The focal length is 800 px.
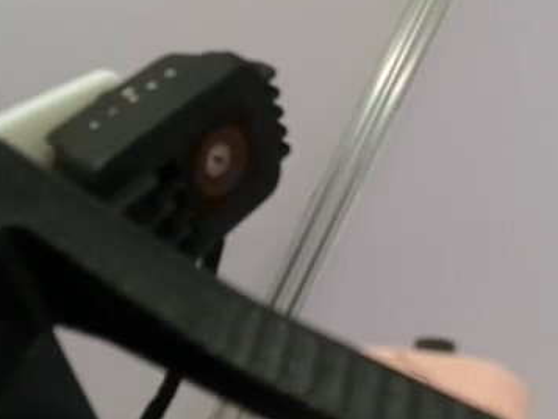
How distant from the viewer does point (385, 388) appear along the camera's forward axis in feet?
0.25

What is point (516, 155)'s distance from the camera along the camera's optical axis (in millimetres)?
756

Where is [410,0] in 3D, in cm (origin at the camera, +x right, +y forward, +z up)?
(14.3, 86.7, 23.3)

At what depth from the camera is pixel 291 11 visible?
2.529 feet

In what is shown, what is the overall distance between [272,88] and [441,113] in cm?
68.9

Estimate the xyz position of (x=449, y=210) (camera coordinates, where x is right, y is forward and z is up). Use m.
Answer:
(0.171, 0.788, 0.000)

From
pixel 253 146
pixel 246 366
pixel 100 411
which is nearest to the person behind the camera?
pixel 246 366

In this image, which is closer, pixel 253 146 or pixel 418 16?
pixel 253 146

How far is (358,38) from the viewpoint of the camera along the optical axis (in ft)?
2.75

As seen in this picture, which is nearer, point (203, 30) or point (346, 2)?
point (203, 30)

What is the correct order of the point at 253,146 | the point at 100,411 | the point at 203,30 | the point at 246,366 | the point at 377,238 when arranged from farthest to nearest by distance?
the point at 377,238 > the point at 100,411 > the point at 203,30 > the point at 253,146 > the point at 246,366

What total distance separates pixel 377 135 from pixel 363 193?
0.07 meters

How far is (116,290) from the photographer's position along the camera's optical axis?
0.279 feet

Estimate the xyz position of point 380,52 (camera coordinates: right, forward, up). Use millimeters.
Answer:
(110, 866, 173)

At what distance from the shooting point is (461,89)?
2.708 feet

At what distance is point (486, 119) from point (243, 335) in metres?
0.75

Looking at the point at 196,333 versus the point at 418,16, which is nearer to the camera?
the point at 196,333

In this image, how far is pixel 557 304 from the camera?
0.68 m

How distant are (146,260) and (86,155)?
0.06 metres

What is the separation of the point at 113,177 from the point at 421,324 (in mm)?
656

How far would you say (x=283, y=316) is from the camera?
0.08 m

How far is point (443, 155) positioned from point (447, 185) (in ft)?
0.12

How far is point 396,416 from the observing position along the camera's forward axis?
0.244 ft
